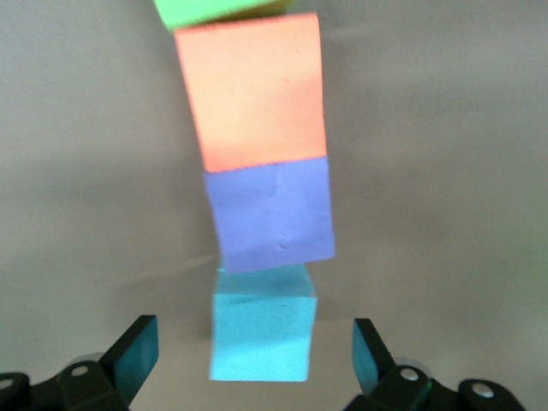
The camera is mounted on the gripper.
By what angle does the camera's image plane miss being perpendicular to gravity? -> Approximately 23°.
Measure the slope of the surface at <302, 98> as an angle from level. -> Approximately 4°.
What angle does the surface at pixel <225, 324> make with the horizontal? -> Approximately 4°.
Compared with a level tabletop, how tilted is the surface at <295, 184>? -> Approximately 1°.
